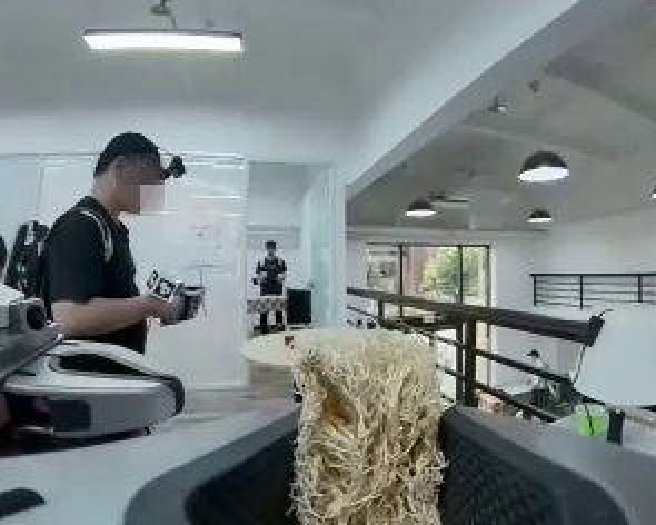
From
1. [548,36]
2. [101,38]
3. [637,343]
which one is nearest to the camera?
[637,343]

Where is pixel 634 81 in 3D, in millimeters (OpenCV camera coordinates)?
(3970, -2417, 2977)

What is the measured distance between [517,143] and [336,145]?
3.45m

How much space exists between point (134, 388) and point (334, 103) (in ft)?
12.92

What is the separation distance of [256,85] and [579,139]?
5278mm

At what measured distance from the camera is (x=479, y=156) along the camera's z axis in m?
5.58

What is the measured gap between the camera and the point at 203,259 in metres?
3.42

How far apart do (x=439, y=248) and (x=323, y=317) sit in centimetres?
378.2

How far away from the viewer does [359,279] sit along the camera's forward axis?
255.59 inches

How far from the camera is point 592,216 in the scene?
5.56 m

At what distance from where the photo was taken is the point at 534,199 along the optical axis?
6185 mm

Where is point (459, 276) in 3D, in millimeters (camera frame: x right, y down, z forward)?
(2842, 331, 6952)

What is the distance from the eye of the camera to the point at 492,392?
149.4 cm

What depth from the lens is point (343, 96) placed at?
11.950ft

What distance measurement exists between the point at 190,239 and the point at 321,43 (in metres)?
2.46

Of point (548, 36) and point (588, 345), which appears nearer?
point (588, 345)

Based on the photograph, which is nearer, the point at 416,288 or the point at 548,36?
the point at 548,36

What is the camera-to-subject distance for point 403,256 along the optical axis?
665.3cm

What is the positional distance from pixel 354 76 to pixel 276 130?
1.11m

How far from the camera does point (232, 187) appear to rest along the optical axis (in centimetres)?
348.6

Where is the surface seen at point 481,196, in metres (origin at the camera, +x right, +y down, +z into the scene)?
(2.830, -1.225, 5.749)

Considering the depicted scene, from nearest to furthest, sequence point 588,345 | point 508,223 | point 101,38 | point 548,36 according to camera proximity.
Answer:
point 588,345
point 548,36
point 101,38
point 508,223

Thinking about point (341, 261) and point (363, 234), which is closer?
point (341, 261)
